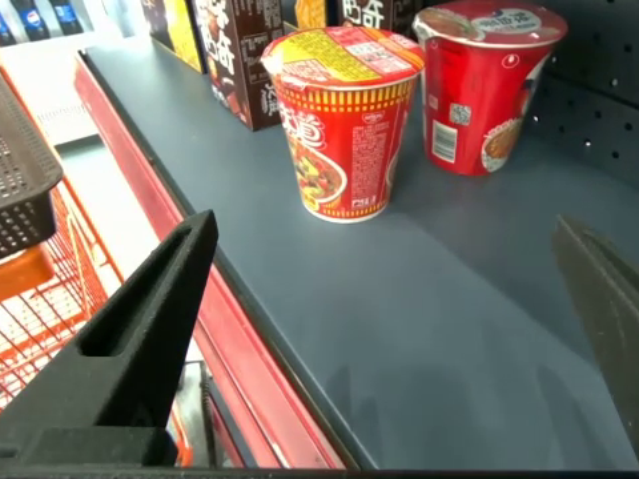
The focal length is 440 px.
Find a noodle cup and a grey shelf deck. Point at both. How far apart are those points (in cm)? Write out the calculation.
Noodle cup: at (345, 68), depth ≈ 25.1 cm
Grey shelf deck: at (418, 321), depth ≈ 25.5 cm
Offset in the image plane ≈ 15.2 cm
Depth offset = 25.5 - 25.1 = 0.4 cm
Distance = √(offset in the image plane² + depth offset²) = √(15.2² + 0.4²) = 15.2 cm
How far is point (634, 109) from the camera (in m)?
0.326
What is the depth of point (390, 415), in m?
0.216
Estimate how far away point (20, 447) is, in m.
0.062
